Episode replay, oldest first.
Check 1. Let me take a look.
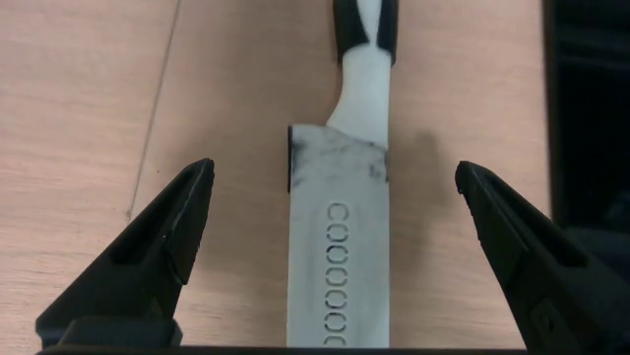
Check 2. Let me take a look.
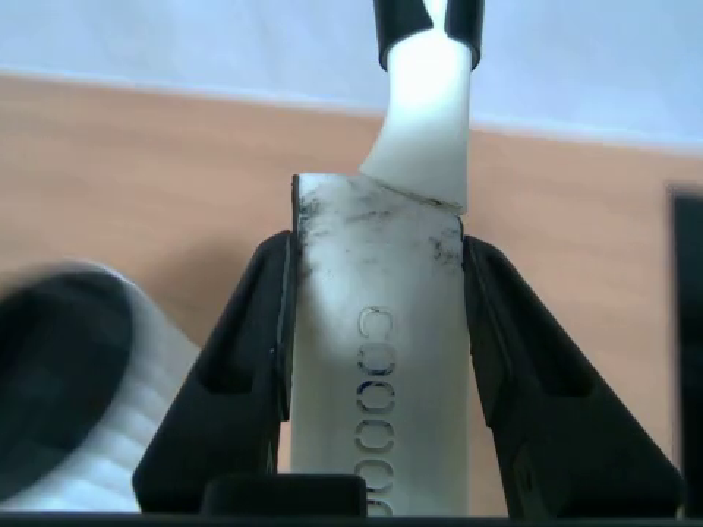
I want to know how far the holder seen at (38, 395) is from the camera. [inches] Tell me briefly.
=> Roughly 10.8 inches.
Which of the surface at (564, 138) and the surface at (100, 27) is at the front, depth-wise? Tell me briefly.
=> Should be the surface at (564, 138).
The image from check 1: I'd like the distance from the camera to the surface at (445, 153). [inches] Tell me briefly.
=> I'd estimate 6.8 inches.
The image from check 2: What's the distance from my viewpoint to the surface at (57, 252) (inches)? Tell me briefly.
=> It's about 24.5 inches away.
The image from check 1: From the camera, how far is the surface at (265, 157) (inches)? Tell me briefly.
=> 6.7 inches from the camera.
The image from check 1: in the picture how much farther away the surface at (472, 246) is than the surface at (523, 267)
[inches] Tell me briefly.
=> Roughly 3.3 inches.
